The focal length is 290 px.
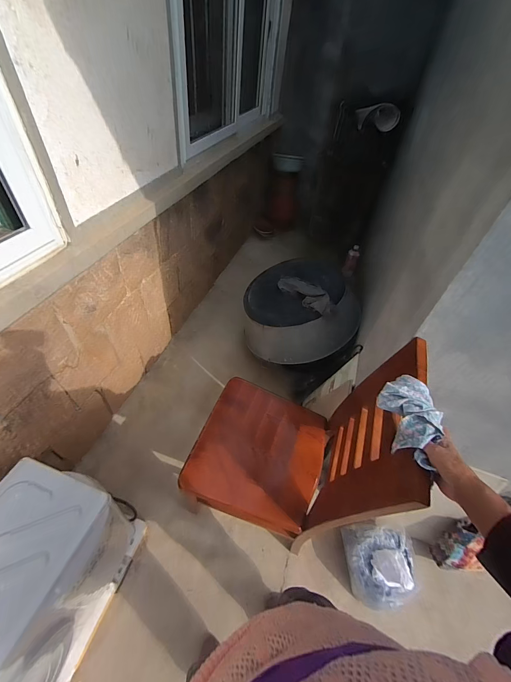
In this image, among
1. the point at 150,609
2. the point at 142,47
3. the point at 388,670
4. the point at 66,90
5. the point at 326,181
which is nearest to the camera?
the point at 388,670

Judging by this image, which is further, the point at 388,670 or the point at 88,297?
the point at 88,297

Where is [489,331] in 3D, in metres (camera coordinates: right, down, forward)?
(0.534, -0.022, 0.663)

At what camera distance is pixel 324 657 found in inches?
9.07

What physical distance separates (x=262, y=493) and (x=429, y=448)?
572mm

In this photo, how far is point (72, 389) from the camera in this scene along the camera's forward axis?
1112 millimetres

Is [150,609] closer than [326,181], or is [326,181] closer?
[150,609]

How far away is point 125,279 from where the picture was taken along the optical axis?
1.203 metres

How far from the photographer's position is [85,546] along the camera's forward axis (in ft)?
2.288

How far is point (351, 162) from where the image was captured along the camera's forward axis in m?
1.951

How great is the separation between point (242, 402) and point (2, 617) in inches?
29.33

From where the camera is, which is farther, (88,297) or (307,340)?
(307,340)

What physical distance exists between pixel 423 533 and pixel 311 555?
1.525ft

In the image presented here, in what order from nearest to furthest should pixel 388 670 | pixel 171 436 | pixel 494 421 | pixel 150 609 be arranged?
pixel 388 670, pixel 494 421, pixel 150 609, pixel 171 436

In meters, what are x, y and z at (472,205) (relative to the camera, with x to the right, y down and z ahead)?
(0.457, -0.284, 0.610)

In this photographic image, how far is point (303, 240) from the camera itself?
103.01 inches

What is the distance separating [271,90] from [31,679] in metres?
3.027

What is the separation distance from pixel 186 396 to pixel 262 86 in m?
2.224

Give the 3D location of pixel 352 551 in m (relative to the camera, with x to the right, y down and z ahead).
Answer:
(0.369, 0.802, 1.107)

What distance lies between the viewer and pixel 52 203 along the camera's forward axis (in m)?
0.803

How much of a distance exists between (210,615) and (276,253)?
7.324 ft

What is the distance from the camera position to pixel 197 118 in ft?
5.464

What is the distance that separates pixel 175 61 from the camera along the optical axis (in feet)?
3.586
